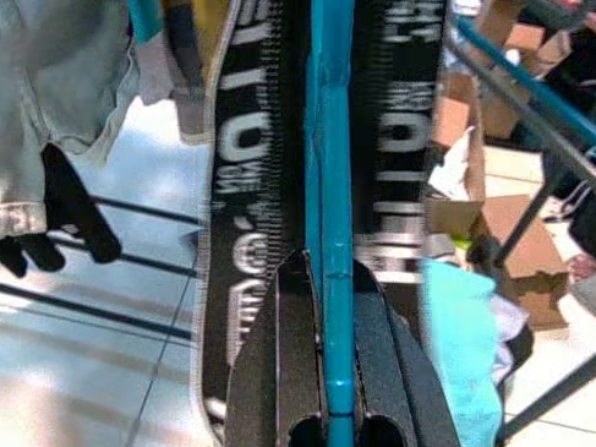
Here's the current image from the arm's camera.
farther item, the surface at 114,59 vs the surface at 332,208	the surface at 114,59
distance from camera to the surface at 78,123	0.406 meters
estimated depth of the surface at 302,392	0.070 meters
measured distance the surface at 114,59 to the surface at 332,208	0.373 meters
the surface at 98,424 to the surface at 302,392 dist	0.871 meters
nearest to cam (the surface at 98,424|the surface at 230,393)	the surface at 230,393
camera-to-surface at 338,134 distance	0.084 meters
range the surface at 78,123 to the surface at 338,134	0.382 meters
